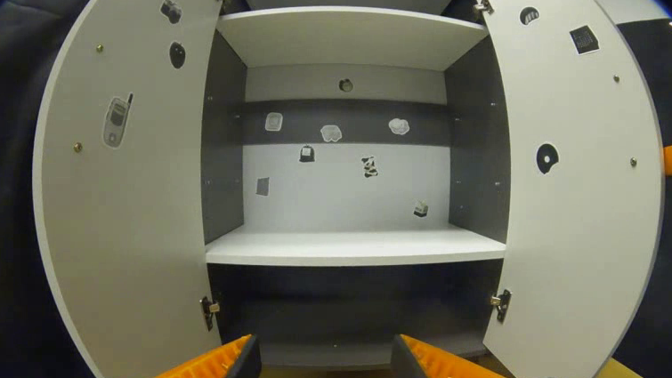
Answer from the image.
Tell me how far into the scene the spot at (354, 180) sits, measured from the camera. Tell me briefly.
642 mm or so.
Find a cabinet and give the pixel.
(352, 248)
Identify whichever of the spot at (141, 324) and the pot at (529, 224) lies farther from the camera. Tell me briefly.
I can't spot any pot.
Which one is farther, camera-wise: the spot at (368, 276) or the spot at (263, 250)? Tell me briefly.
The farther one is the spot at (368, 276).
